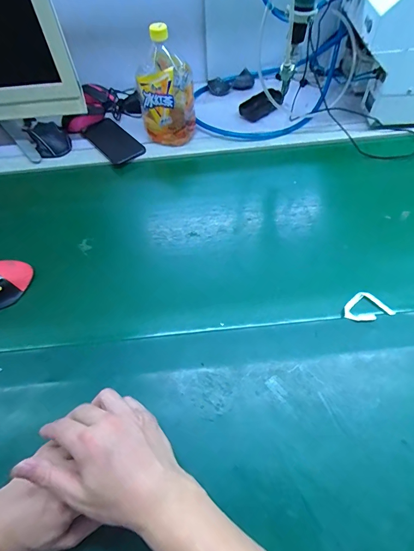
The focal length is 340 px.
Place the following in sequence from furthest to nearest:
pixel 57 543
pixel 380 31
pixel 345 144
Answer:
pixel 345 144
pixel 380 31
pixel 57 543

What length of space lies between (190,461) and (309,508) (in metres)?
0.135

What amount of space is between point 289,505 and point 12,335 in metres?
0.441

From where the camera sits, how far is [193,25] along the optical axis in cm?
79.3

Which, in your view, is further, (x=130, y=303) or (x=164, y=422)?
(x=130, y=303)

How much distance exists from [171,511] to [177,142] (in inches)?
24.75

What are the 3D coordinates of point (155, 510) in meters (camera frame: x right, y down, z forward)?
(-0.044, 0.200, 0.292)

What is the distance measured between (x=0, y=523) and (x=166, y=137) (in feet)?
2.101

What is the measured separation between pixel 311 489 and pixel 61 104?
0.791 m

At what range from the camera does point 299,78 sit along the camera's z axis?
2.490 ft

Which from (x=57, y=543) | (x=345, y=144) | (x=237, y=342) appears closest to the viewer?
(x=57, y=543)

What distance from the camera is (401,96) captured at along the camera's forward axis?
65.8 centimetres

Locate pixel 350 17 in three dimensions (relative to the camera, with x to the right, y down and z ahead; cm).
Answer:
(28.0, -50.5, 67.0)

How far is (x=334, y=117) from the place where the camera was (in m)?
0.692

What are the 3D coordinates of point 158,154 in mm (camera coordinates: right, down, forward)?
(-98, -247, 698)

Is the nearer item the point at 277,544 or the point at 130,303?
the point at 277,544

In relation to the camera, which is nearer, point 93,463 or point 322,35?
point 93,463

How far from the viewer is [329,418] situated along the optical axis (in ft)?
1.337

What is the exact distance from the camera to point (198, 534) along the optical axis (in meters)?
0.284

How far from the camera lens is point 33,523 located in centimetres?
32.0

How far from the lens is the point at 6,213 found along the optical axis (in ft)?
2.569

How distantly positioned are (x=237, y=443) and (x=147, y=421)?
122mm

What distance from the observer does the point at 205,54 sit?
0.819 metres
